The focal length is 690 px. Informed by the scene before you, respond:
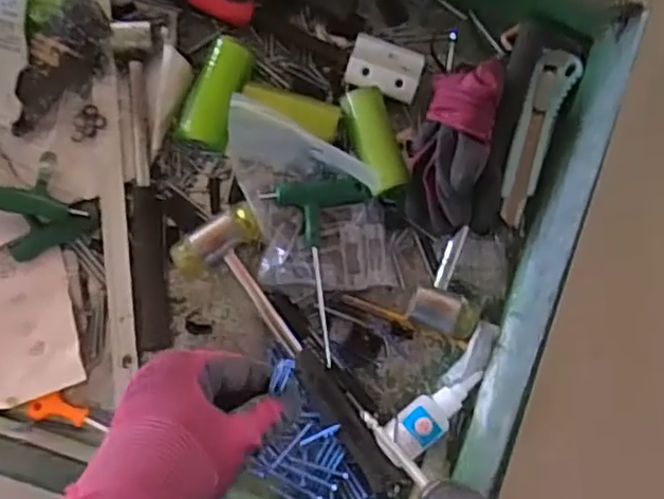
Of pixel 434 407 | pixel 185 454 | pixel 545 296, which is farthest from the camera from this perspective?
pixel 434 407

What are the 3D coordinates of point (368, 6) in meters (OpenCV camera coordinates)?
(0.033, -0.218, 0.622)

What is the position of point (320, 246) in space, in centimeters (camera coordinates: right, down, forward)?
(-0.9, -0.2, 58.8)

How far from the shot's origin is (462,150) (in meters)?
0.540

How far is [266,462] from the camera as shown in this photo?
0.571 metres

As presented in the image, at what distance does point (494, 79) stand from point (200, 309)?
0.988ft

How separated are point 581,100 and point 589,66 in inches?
1.30

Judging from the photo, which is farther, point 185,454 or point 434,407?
point 434,407

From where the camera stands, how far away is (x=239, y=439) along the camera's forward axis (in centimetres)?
39.9

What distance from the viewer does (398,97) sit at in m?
0.592

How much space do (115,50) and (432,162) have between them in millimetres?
278

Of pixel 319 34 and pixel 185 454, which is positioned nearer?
pixel 185 454

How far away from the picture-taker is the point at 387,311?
0.588 meters

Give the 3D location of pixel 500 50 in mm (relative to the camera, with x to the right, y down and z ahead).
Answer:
(150, -177, 616)

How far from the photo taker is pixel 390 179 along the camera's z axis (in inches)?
22.32

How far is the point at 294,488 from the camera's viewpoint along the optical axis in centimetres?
56.8

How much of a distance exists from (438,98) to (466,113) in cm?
3.4

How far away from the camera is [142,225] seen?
57.8 cm

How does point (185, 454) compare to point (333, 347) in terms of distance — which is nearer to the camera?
point (185, 454)

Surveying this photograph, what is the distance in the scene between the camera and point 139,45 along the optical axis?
1.879ft

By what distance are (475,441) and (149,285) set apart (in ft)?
0.955

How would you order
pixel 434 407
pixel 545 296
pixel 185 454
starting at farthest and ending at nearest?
pixel 434 407 > pixel 545 296 > pixel 185 454

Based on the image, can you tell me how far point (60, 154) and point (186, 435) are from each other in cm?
29.8
